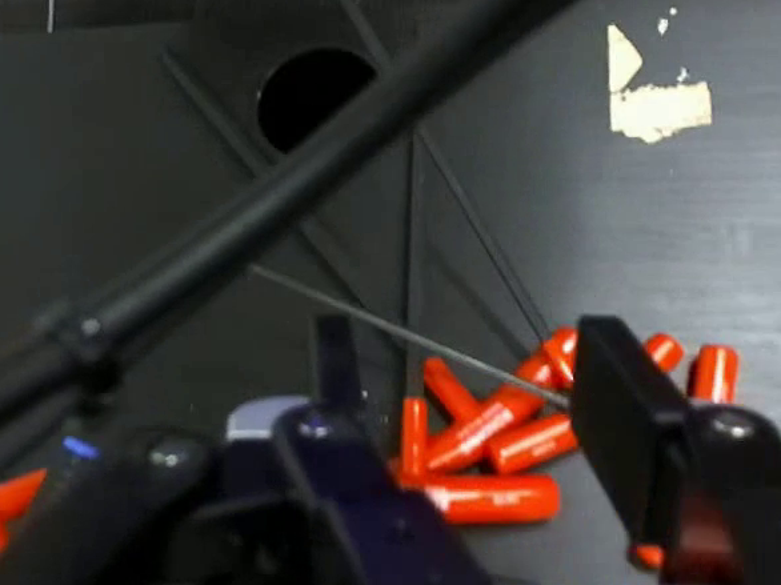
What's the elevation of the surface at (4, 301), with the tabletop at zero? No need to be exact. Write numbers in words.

zero millimetres

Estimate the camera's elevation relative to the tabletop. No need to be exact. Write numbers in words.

four hundred seventy-six millimetres

